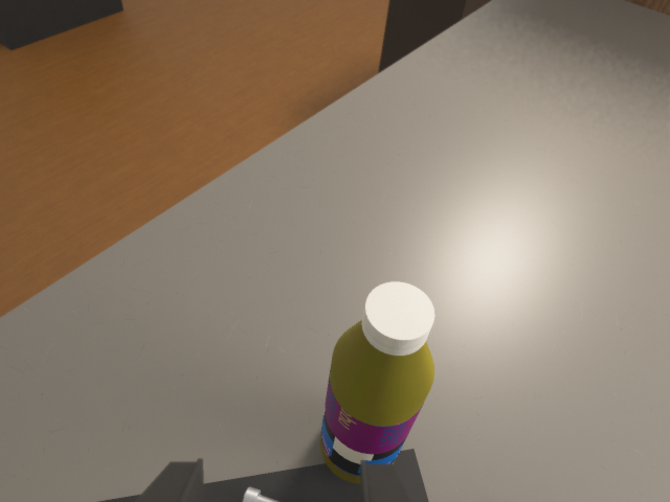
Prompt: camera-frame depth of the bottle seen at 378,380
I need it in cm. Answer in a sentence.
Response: The camera is separated from the bottle seen at 378,380 by 22.8 cm.

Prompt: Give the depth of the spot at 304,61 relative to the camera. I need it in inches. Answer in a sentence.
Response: The spot at 304,61 has a depth from the camera of 95.0 in.

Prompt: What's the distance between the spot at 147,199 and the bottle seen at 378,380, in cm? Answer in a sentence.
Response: distance from the spot at 147,199 to the bottle seen at 378,380 is roughly 166.7 cm

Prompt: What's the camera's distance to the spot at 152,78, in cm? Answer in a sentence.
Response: The distance between the lens and the spot at 152,78 is 221.7 cm.

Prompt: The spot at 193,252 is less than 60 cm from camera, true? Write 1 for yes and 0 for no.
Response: 1

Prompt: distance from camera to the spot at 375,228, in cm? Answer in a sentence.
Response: Seen from the camera, the spot at 375,228 lies at a depth of 46.8 cm.

